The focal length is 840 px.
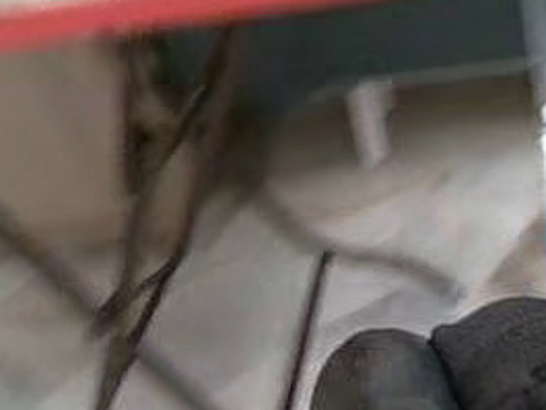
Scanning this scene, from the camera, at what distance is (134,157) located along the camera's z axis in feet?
2.73

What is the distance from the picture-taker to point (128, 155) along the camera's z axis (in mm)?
825

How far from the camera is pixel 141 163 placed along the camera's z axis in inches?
33.20

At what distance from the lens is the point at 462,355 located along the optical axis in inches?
3.32

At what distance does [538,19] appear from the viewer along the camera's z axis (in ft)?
3.34

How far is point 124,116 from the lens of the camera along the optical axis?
798 millimetres

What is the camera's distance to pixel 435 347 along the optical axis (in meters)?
0.09
